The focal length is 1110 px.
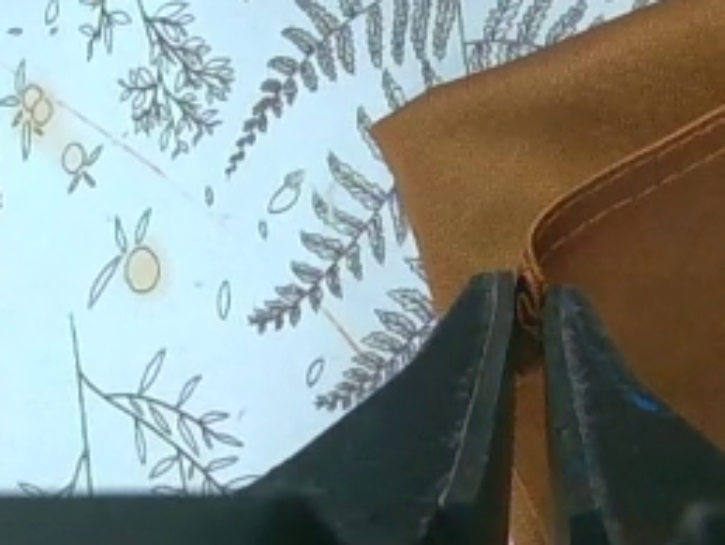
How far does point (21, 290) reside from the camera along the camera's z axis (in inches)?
9.11

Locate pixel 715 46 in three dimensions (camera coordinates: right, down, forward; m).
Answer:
(0.052, -0.033, 0.155)

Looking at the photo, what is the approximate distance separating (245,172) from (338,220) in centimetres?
2.1

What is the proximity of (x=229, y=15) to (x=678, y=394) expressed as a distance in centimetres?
10.9

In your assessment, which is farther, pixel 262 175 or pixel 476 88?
pixel 262 175

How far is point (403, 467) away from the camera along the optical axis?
0.086m

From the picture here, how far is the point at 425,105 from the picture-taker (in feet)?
0.593

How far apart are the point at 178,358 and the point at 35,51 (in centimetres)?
7.0

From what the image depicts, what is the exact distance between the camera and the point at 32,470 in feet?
0.753

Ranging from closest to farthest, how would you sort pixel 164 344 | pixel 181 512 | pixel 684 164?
pixel 181 512 < pixel 684 164 < pixel 164 344

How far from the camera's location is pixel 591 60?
165mm

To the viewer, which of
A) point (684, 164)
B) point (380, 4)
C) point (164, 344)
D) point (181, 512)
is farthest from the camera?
point (164, 344)

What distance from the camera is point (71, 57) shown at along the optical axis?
0.227 m

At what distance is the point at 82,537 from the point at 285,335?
0.169 metres

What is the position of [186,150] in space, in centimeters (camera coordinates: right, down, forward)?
(-3.2, -2.3, 21.4)

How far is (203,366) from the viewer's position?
21.2cm

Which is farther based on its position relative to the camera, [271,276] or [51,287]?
[51,287]

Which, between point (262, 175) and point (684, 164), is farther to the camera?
point (262, 175)

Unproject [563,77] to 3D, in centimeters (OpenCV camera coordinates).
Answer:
(3.1, -3.0, 16.7)

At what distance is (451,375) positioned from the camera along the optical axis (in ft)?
0.354

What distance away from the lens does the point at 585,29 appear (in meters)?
0.178

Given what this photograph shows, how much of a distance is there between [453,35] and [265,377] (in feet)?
0.230
